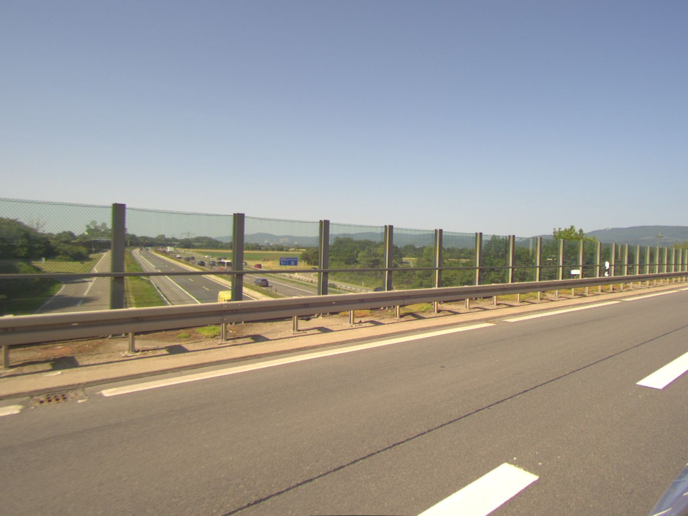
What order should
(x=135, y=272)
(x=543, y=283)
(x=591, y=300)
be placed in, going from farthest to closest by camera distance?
(x=591, y=300)
(x=543, y=283)
(x=135, y=272)

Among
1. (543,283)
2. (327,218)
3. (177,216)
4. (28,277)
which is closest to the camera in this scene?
(28,277)

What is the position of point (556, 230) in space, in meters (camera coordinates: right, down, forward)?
(33.41, -4.22, 66.06)

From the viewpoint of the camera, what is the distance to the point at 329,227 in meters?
9.28

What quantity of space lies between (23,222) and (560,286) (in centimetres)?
1376

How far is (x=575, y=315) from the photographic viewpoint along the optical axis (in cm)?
1070

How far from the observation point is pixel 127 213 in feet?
22.4

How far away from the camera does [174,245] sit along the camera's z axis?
7338 mm

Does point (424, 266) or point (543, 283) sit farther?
point (543, 283)

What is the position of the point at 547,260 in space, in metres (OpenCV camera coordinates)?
(7.89, 0.10, 16.27)

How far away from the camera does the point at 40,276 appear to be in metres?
6.04

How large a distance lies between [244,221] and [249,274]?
101 cm

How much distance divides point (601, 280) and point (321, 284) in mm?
12396

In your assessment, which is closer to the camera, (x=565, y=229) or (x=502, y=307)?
(x=502, y=307)

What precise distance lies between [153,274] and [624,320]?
1021cm

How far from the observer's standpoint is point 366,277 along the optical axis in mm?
10169

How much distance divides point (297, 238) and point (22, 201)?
4.53 m

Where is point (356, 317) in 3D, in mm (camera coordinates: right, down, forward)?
(270, 1231, 9113)

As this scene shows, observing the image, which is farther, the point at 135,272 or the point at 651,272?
the point at 651,272

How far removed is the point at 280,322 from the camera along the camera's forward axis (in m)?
8.42

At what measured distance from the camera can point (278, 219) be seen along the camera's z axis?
28.4ft

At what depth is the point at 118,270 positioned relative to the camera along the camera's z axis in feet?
22.1

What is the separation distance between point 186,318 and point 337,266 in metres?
4.14
